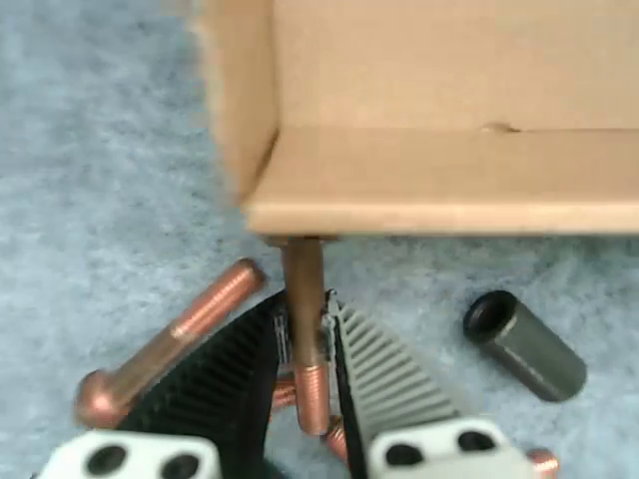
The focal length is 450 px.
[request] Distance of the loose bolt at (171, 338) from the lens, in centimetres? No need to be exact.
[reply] Approximately 13 centimetres
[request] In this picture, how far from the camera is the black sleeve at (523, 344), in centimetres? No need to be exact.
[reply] Approximately 12 centimetres
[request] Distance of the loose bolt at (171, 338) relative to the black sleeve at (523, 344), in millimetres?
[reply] Approximately 100 millimetres
